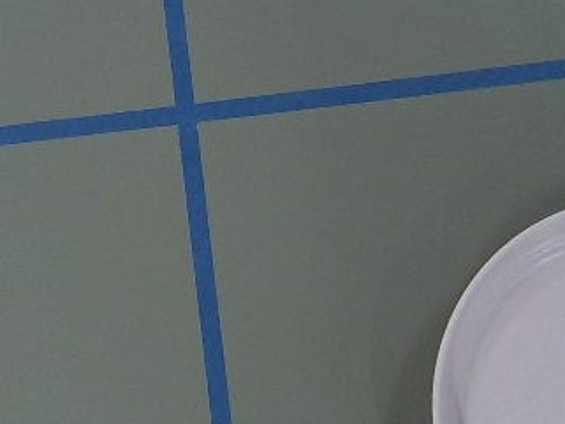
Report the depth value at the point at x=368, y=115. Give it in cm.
42.9cm

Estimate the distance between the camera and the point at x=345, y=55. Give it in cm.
43.2cm

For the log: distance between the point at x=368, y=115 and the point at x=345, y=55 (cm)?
3.4cm

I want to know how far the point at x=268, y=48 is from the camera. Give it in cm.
43.0cm

